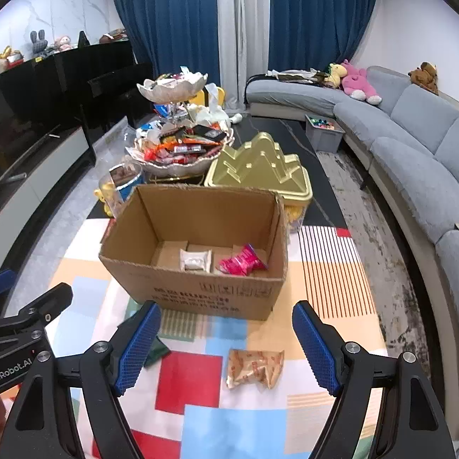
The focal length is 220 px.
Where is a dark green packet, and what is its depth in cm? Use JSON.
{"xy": [156, 350], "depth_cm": 30.6}
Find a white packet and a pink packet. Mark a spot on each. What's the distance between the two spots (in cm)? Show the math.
White packet: pixel (195, 261), depth ≈ 38.2 cm
Pink packet: pixel (241, 266), depth ≈ 36.1 cm
Difference in the image plane ≈ 8.0 cm
Depth difference = 38.2 - 36.1 = 2.1 cm
Distance = √(difference in the image plane² + depth difference²) = √(8.0² + 2.1²) = 8.3 cm
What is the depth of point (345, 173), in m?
1.321
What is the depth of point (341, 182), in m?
1.255
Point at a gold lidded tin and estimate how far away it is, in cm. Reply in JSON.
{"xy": [259, 170], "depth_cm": 37.4}
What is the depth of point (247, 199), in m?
0.327
